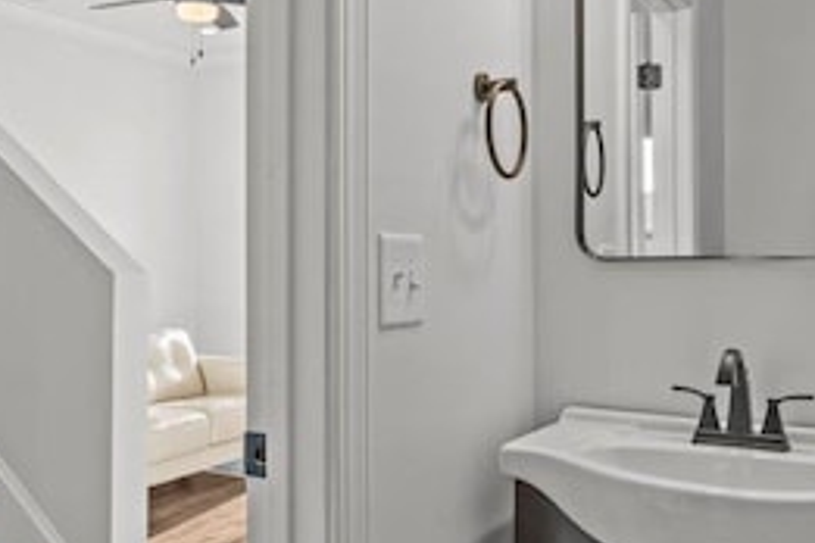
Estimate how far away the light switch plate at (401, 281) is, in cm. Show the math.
Edge pixels: (400, 233), (400, 328)
Physical span: about 14.0 cm
Span in pixels = 328 - 233 = 95 px
Focal length: about 940 px
Distance = focal length * physical span / span in pixels = 940 * 14.0 / 95 = 138.5 cm
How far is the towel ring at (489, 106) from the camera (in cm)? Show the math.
Edge pixels: (487, 71), (511, 181)
Physical span: about 19.6 cm
Span in pixels = sqrt((511 - 487)^2 + (181 - 71)^2) = 113 px
Distance = focal length * physical span / span in pixels = 940 * 19.6 / 113 = 163.0 cm
